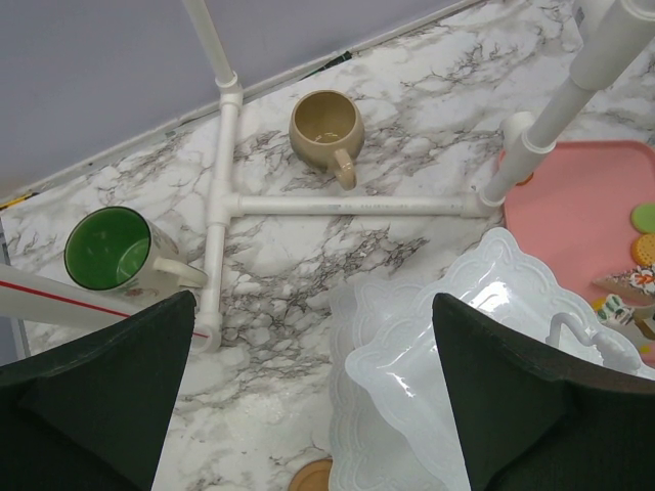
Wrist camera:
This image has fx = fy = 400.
1. After rotating the image 180 degrees, does the tan mug near [325, 128] appear to the left of the dotted orange biscuit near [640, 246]?
No.
2. Rotate this image 180 degrees: would the tan mug near [325, 128] then appear higher than the dotted orange biscuit?
No.
3. For a viewer looking at a mirror reflection of this photo, which item sits on the right-hand side, the green-lined mug near [117, 255] or the dotted orange biscuit?
The green-lined mug.
4. Which of the tan mug near [325, 128] or the green-lined mug near [117, 255] could be slid left, as the camera sees it, without getting any closer to the other?
The green-lined mug.
